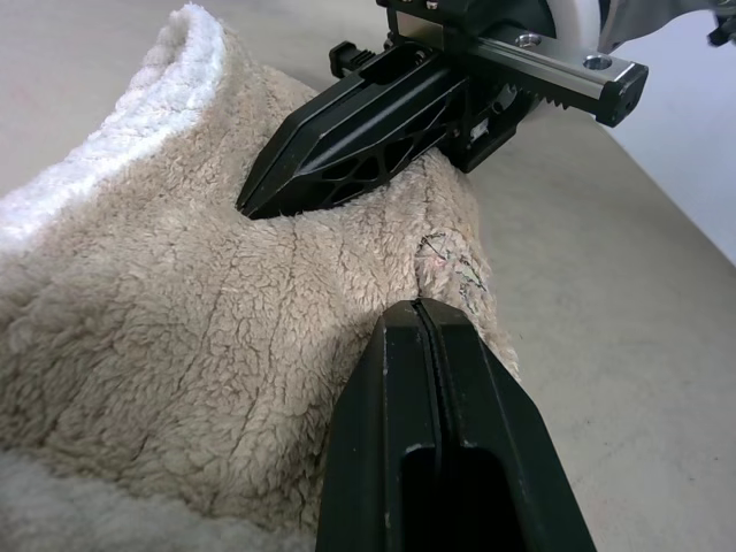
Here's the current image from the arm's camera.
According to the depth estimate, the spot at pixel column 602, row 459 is 4.3 in from the camera.
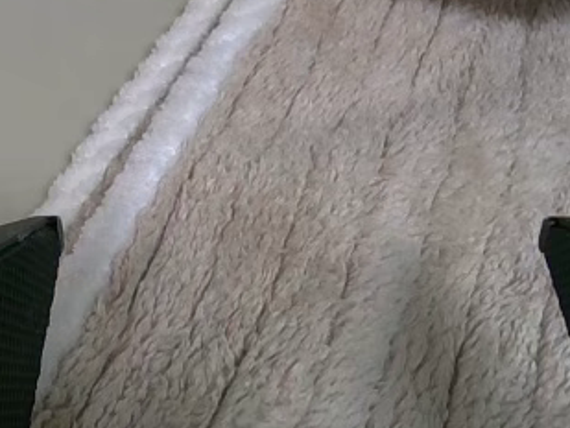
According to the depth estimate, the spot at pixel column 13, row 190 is 5.3 in from the camera.
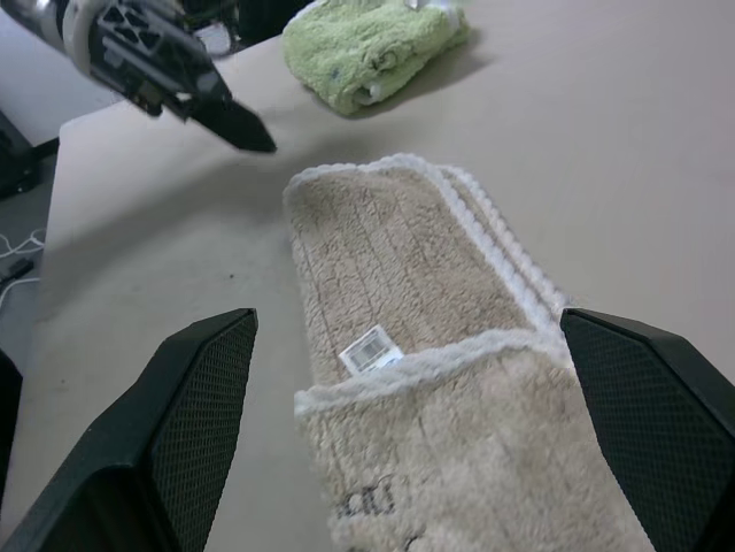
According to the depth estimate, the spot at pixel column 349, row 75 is 14.4 in from the camera.
